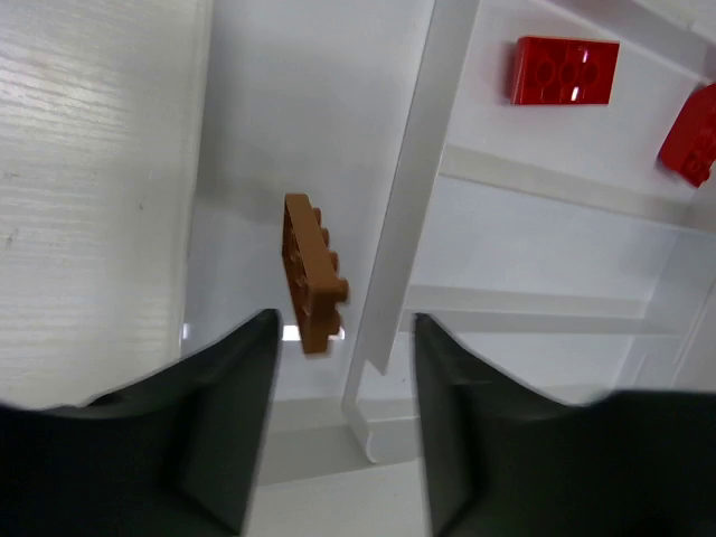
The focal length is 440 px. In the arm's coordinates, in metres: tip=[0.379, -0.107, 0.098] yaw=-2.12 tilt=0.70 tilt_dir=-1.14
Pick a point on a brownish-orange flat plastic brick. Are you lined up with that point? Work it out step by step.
Brownish-orange flat plastic brick: pixel (311, 272)
Going straight down, the gripper lands at: (340, 321)
Gap right in the picture ≈ -0.008 m
Gap up in the picture ≈ 0.017 m
Picture right, in the arm's axes = (cos(yaw), sin(yaw)) = (cos(-2.12), sin(-2.12)) = (-0.522, -0.853)
Picture up, in the arm's axes = (-sin(yaw), cos(yaw)) = (0.853, -0.522)
Move = gap right × picture right + gap up × picture up = -0.008 × (-0.522, -0.853) + 0.017 × (0.853, -0.522) = (0.019, -0.002) m
Target = tip + move = (0.379, -0.107) + (0.019, -0.002) = (0.398, -0.109) m
Distance to move = √(0.019² + (-0.002)²) = 0.019 m
Lined up (within 0.02 m)? 0.019 < 0.02, so yes
